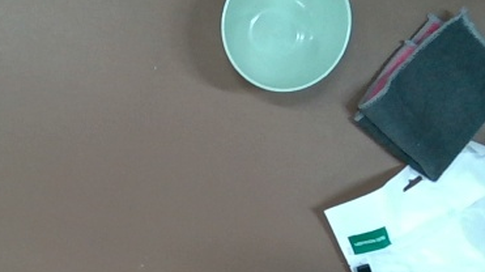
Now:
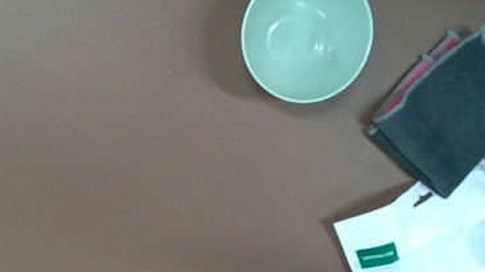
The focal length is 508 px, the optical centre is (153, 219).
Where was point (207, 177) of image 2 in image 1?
[197, 169]
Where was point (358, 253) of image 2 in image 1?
[351, 239]
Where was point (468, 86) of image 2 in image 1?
[452, 69]
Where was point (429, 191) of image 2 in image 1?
[418, 175]
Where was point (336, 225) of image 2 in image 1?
[327, 212]
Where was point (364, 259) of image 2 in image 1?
[356, 245]
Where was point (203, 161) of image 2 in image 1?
[192, 154]
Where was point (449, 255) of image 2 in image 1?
[442, 238]
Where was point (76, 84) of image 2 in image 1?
[65, 84]
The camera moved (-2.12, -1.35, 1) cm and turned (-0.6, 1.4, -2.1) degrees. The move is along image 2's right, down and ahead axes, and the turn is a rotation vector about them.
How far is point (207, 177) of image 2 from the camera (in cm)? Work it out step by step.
Match in image 1: (197, 169)
Lens distortion: small
Corrected for the turn = (197, 169) rotated by (0.6, -1.4, 2.1) degrees = (186, 165)
Shift in x = 186 - 207 = -21 px
Pixels from centre = 186 - 153 = 33 px
Depth = (focal length * move right - pixels from centre * move ahead) / shift = (508 * (-2.12) - 33 * 1) / (-21) = (-1076.96 - 33) / (-21) = -1109.96 / (-21) = 52.9 cm
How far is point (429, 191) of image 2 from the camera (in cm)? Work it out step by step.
Match in image 1: (418, 175)
Lens distortion: small
Corrected for the turn = (418, 175) rotated by (0.6, -1.4, 2.1) degrees = (404, 180)
Shift in x = 404 - 429 = -25 px
Pixels from centre = 404 - 153 = 251 px
Depth = (focal length * move right - pixels from centre * move ahead) / shift = (508 * (-2.12) - 251 * 1) / (-25) = (-1076.96 - 251) / (-25) = -1327.96 / (-25) = 53.1 cm
